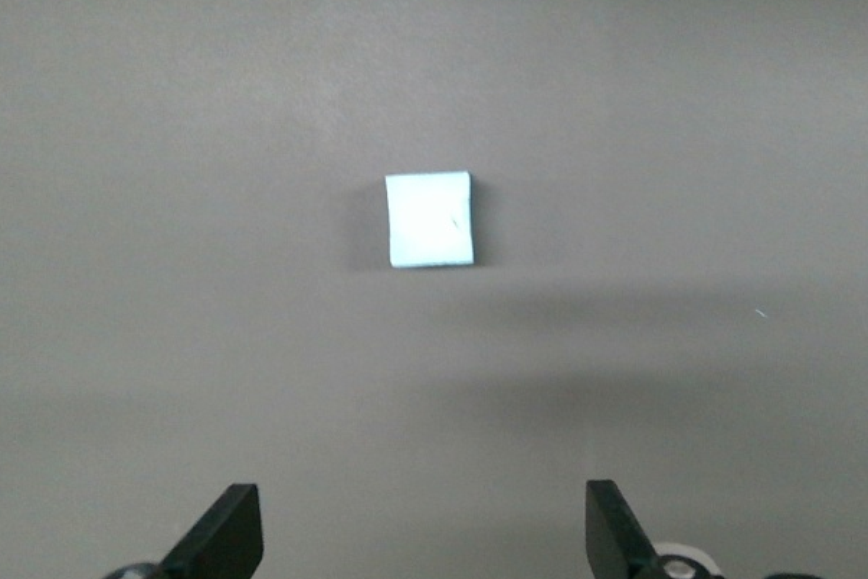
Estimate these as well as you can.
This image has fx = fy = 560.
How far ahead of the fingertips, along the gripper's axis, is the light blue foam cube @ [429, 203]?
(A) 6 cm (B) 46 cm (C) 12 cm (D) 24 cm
(D) 24 cm
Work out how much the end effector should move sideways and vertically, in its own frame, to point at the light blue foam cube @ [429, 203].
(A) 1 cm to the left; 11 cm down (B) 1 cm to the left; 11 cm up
(B) 1 cm to the left; 11 cm up
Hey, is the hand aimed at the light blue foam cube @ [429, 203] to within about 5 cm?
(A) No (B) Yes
(A) No
